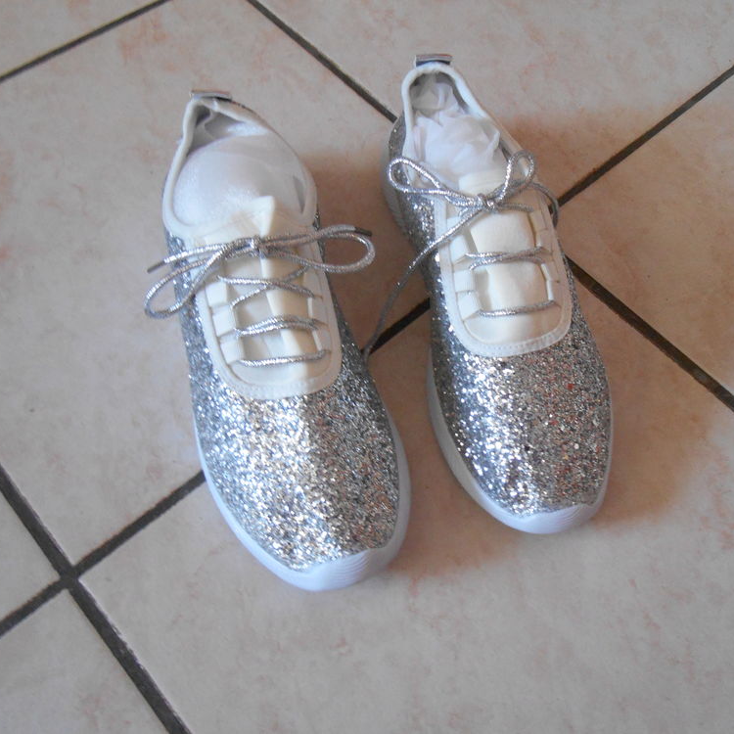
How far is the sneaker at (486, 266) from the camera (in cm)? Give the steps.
Edge pixels: (446, 56), (542, 533)
Physical size parallel to the image plane ≈ 26.7 cm
Apparent size = √((542 − 446)² + (533 − 56)²) = 487 px
Focal length ≈ 730 px
Depth = focal length × physical size ÷ apparent size = 730 × 26.7 ÷ 487 = 40.0 cm
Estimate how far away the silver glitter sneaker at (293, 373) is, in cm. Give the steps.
Edge pixels: (227, 94), (305, 589)
Physical size parallel to the image plane ≈ 26.0 cm
Apparent size = √((305 − 227)² + (589 − 94)²) = 501 px
Depth = focal length × physical size ÷ apparent size = 730 × 26.0 ÷ 501 = 37.9 cm
